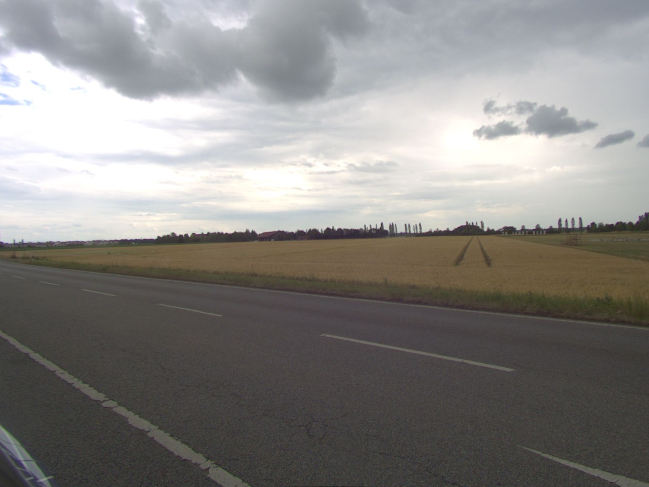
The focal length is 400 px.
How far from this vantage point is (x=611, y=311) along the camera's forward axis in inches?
306

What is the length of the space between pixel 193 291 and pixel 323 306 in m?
6.06

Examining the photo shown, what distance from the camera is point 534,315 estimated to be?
8.11 m

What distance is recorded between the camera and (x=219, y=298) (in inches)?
454

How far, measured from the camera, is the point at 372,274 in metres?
19.1

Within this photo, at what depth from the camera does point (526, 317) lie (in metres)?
7.89

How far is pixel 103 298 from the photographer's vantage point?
489 inches

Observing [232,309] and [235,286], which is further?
[235,286]

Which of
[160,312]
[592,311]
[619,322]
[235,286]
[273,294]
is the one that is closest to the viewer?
[619,322]

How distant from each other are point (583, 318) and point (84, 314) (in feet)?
34.6

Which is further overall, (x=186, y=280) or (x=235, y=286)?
(x=186, y=280)

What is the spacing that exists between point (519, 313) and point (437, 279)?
7729 mm

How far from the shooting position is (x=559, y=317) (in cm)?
783

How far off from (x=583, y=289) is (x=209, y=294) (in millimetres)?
11910

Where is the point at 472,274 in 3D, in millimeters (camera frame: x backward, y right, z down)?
(-17787, 6576, 1331)

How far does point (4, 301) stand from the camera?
1189cm

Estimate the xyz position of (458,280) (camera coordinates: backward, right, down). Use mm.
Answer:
(-15456, 5173, 1395)

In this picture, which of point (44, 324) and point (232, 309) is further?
point (232, 309)

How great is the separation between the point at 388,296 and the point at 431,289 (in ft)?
4.71

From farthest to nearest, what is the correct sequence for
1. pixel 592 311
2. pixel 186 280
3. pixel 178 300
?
pixel 186 280, pixel 178 300, pixel 592 311

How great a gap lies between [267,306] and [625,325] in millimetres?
7391

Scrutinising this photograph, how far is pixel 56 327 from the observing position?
773 centimetres

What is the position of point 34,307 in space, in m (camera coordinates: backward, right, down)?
(-10.49, -7.38, 1.58)
